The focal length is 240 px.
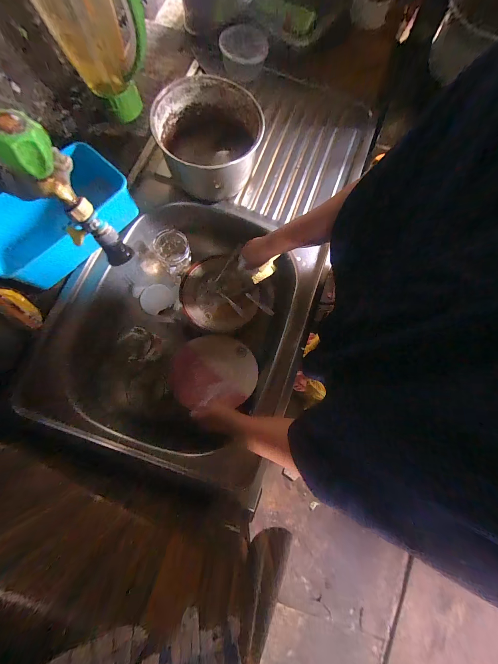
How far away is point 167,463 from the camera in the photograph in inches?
17.12

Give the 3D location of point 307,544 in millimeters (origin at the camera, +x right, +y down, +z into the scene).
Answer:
(253, 924, 1031)

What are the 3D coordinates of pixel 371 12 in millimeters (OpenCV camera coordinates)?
(340, -887, 657)

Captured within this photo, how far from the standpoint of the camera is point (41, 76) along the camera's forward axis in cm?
47.6

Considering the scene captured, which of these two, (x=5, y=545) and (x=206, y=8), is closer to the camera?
(x=5, y=545)

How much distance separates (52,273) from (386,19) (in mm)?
1142

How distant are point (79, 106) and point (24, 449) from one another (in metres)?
0.73

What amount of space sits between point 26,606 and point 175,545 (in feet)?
0.66

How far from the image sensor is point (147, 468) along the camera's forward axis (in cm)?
44.6

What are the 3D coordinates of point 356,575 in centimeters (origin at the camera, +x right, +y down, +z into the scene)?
(45.4, 103.3, 100.5)

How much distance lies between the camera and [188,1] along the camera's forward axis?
0.70 metres

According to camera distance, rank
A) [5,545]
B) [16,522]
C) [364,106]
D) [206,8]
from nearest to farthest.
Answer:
[5,545]
[16,522]
[364,106]
[206,8]

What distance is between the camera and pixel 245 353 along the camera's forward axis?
0.61m

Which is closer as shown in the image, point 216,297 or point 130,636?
point 130,636

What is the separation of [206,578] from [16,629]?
0.20 metres

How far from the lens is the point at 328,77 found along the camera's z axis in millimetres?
606

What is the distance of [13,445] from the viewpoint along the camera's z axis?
328mm

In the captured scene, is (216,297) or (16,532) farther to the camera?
(216,297)

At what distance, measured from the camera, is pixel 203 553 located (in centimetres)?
33.1

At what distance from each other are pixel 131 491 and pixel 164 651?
278mm

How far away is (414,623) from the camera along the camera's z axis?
98.8cm

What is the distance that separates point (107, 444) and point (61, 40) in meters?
0.74

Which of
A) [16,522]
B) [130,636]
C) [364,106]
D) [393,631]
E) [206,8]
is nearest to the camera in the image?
[130,636]
